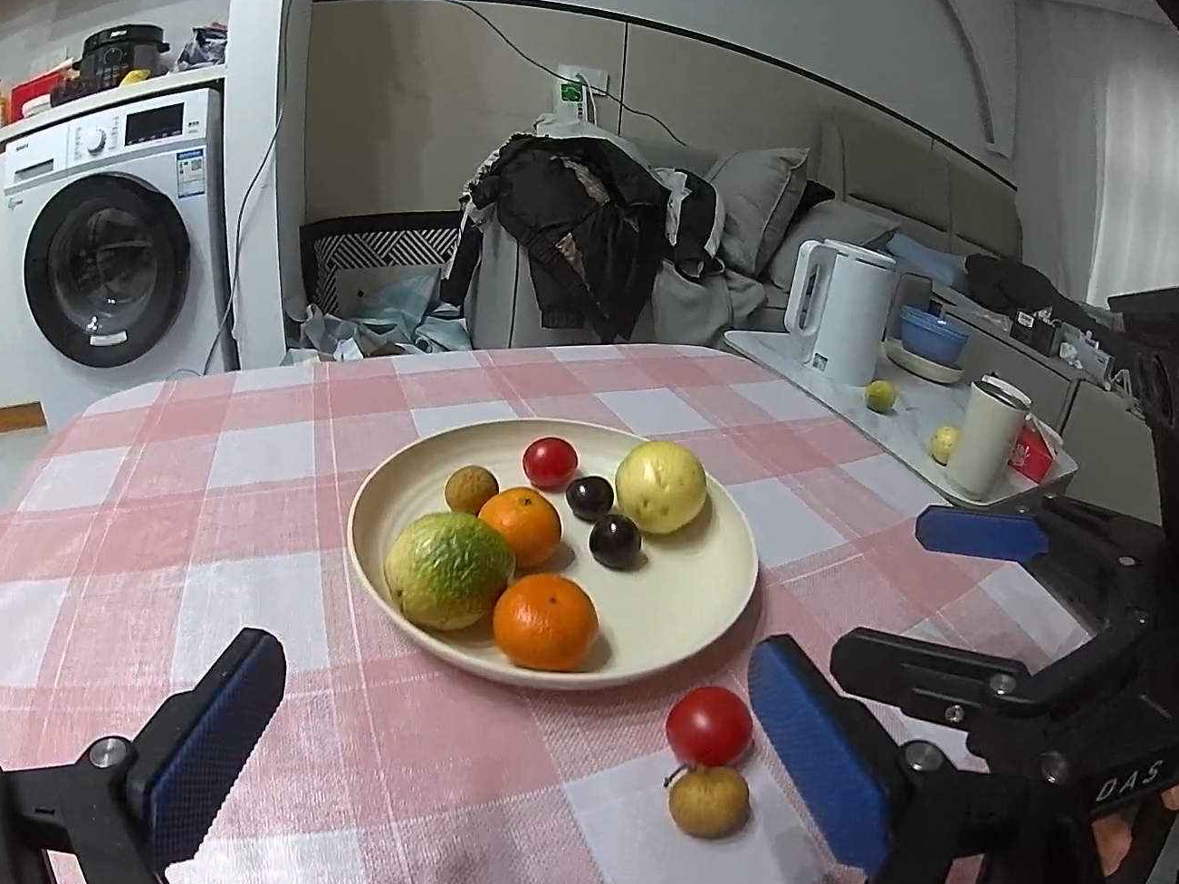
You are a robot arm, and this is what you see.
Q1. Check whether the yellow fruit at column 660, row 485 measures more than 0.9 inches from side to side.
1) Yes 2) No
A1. 1

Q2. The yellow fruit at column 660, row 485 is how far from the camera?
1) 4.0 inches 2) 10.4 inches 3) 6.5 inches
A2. 2

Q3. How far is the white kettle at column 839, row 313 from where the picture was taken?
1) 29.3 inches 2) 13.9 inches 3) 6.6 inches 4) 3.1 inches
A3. 1

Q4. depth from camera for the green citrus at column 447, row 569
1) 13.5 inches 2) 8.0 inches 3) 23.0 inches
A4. 2

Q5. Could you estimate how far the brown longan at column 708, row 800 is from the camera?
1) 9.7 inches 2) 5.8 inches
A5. 2

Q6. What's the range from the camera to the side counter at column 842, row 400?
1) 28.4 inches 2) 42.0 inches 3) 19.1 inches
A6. 1

